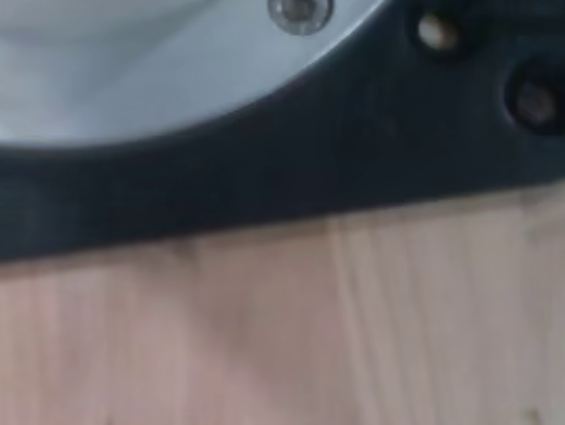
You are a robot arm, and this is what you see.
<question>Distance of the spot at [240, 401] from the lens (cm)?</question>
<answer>About 17.5cm</answer>
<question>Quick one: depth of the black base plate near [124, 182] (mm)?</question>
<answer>About 162mm</answer>
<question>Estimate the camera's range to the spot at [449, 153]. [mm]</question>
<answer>About 178mm</answer>
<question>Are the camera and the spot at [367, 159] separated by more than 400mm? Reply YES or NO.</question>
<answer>NO</answer>
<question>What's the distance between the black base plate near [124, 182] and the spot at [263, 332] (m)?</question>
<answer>About 0.031m</answer>
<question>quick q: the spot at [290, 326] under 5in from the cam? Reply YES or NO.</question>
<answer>NO</answer>
